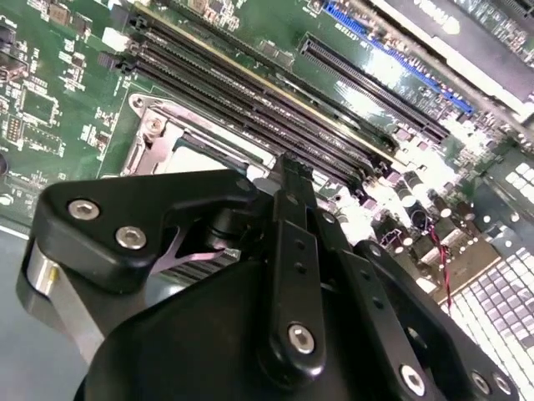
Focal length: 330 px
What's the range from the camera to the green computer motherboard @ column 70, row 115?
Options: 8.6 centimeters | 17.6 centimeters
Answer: 17.6 centimeters
